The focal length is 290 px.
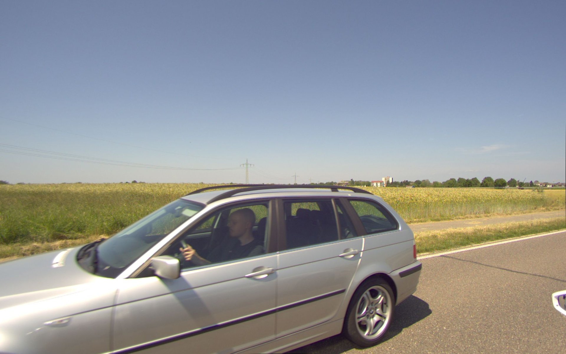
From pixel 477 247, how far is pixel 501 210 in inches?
797

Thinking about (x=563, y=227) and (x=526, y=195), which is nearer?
(x=563, y=227)

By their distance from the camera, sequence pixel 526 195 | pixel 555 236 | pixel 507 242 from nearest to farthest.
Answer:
pixel 507 242, pixel 555 236, pixel 526 195

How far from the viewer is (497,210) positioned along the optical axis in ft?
64.3

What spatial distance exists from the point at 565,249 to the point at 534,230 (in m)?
3.13

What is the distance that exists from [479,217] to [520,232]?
8309 mm

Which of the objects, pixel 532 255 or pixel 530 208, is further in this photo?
pixel 530 208

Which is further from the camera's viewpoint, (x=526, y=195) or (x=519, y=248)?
(x=526, y=195)

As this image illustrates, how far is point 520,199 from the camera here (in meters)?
23.8

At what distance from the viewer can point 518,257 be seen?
19.5 ft

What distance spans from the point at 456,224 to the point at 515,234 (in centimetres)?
659

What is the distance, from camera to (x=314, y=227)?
426cm

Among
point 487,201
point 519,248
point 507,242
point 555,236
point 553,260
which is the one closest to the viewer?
point 553,260

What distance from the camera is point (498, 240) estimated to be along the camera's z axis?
761 centimetres

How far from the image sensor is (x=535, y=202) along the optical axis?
25.4m

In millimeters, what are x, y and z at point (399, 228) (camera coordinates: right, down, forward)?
(1177, 483, 2976)

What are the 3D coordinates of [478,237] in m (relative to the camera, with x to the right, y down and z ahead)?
(2.55, 0.75, 3.85)

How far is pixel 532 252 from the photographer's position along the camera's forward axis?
643 cm

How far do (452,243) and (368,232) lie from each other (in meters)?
1.17

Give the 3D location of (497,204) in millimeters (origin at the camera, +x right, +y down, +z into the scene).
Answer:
(15876, 1846, 21719)

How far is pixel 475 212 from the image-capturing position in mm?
18110

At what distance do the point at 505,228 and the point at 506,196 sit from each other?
16.8 m

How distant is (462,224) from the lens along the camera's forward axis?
3.74 metres
